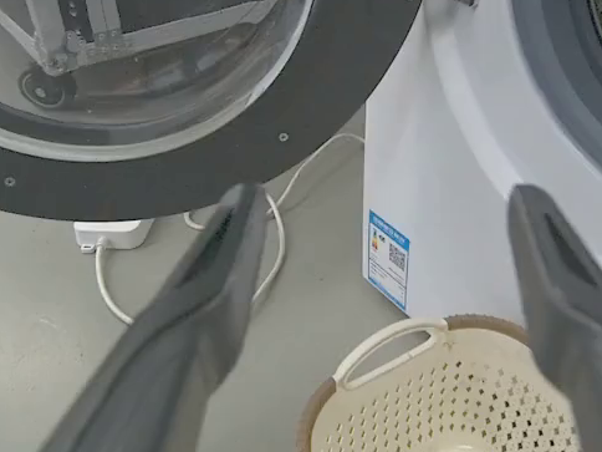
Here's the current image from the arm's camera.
Work out how far the point at 485,169 is from the camera's viewpoint.
51.4 cm.
distance from camera to the point at 5,183?
48.3 cm.
Is the point at 82,362 or is the point at 347,207 the farther one from the camera?
The point at 347,207.
